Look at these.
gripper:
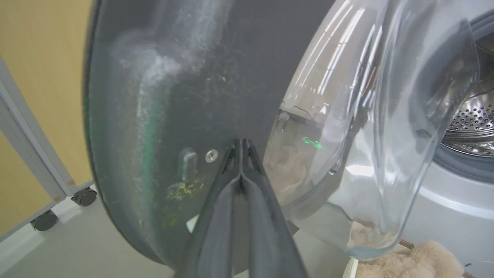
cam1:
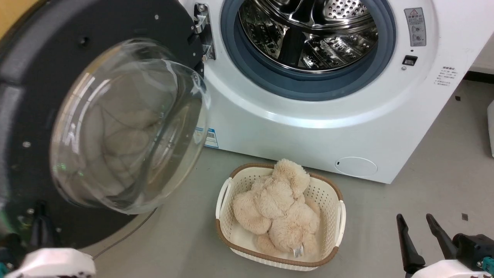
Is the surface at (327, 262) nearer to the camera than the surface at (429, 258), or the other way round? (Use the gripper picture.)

surface at (429, 258)

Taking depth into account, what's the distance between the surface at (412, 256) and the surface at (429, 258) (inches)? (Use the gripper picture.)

1.2

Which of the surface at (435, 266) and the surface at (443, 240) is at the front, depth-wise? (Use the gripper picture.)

surface at (435, 266)

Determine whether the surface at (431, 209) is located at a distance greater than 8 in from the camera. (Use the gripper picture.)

Yes.

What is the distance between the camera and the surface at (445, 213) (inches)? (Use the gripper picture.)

16.4

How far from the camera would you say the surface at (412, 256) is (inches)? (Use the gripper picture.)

15.6

